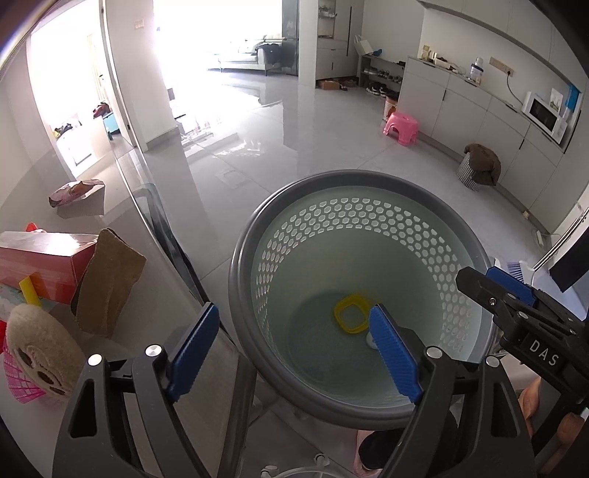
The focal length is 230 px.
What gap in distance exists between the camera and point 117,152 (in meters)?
1.827

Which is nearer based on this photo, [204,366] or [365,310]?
[204,366]

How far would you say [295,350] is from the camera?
1.207 ft

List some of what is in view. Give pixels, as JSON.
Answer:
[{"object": "yellow square ring", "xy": [351, 312]}, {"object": "pink-red box", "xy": [44, 263]}]

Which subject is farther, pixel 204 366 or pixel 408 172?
pixel 408 172

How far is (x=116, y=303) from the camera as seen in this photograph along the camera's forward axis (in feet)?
0.381

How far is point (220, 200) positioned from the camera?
1300mm

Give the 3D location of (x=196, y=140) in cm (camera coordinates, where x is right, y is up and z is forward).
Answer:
(-92.0, 98.6, 179.7)

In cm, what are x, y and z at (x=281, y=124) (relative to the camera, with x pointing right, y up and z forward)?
(-12.7, 115.3, 192.2)

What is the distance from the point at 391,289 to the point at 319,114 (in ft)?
7.521

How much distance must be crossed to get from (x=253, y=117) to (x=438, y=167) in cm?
187.0

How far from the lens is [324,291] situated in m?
0.404

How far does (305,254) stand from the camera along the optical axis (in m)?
0.311

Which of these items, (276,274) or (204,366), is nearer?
(204,366)

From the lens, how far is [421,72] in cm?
134.2

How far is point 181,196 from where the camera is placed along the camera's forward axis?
1329mm

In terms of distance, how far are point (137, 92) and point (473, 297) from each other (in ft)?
7.860

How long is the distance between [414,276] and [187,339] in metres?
0.304
